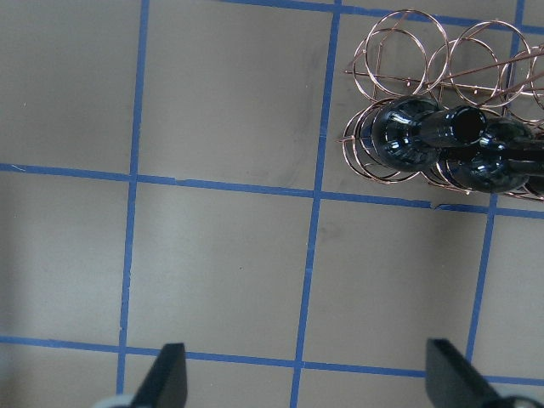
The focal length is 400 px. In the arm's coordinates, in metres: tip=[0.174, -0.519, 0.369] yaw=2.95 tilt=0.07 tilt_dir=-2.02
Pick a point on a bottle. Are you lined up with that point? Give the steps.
Bottle: pixel (417, 137)
Going straight down, the gripper lands at: (279, 234)
Offset right in the picture ~ 0.109 m
Offset up in the picture ~ 0.103 m
Picture right, in the arm's axes = (cos(yaw), sin(yaw)) = (cos(2.95), sin(2.95)) = (-0.982, 0.190)
Picture up, in the arm's axes = (-sin(yaw), cos(yaw)) = (-0.190, -0.982)
Move = offset right * picture right + offset up * picture up = 0.109 * (-0.982, 0.190) + 0.103 * (-0.190, -0.982) = (-0.127, -0.080) m
Target = tip + move = (0.174, -0.519) + (-0.127, -0.080) = (0.047, -0.599) m
Length of the move = sqrt((-0.127)**2 + (-0.080)**2) = 0.150 m
Lined up (within 0.02 m)? 0.150 >= 0.02, so no
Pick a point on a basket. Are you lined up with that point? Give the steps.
Basket: pixel (424, 75)
Going straight down, the gripper lands at: (279, 234)
Offset right in the picture ~ 0.174 m
Offset up in the picture ~ 0.193 m
Picture right, in the arm's axes = (cos(yaw), sin(yaw)) = (cos(2.95), sin(2.95)) = (-0.982, 0.190)
Picture up, in the arm's axes = (-sin(yaw), cos(yaw)) = (-0.190, -0.982)
Move = offset right * picture right + offset up * picture up = 0.174 * (-0.982, 0.190) + 0.193 * (-0.190, -0.982) = (-0.208, -0.156) m
Target = tip + move = (0.174, -0.519) + (-0.208, -0.156) = (-0.034, -0.675) m
Length of the move = sqrt((-0.208)**2 + (-0.156)**2) = 0.260 m
Lined up (within 0.02 m)? 0.260 >= 0.02, so no
